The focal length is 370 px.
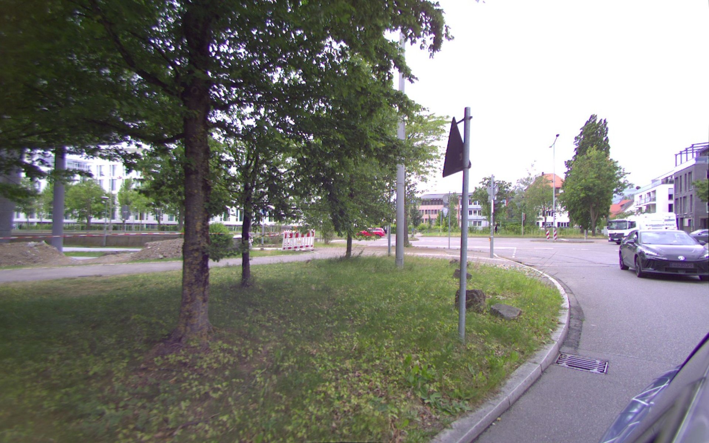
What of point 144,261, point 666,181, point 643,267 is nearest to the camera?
point 643,267

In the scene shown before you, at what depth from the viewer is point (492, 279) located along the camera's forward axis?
9.06 metres

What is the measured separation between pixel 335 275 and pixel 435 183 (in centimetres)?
1787

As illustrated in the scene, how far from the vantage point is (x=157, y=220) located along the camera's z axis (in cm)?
7650

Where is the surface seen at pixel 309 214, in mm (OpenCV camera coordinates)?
(-895, -56, 8128)

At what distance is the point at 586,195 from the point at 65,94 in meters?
57.2

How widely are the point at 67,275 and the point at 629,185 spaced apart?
56755 mm

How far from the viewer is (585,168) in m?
55.1

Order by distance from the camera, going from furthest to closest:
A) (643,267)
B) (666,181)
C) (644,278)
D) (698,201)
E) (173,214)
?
(666,181) > (698,201) > (173,214) > (643,267) > (644,278)

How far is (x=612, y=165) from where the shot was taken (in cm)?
4668

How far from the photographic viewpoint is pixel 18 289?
8.35 m

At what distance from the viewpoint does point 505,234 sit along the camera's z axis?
52.3 metres

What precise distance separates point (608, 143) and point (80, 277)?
64560 mm

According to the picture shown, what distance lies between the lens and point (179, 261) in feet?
46.3

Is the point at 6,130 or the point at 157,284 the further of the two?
the point at 157,284

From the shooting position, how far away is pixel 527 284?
8.65 meters

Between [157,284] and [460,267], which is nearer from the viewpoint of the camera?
[157,284]

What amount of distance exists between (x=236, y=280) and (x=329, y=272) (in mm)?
2635

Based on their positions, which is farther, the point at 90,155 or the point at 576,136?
the point at 576,136

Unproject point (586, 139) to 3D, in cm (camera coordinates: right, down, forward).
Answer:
(3583, -1134, 5554)

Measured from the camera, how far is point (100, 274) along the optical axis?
10589mm

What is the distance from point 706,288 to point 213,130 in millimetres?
11814

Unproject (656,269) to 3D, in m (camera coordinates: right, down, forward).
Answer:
(9.23, 1.52, 11.03)
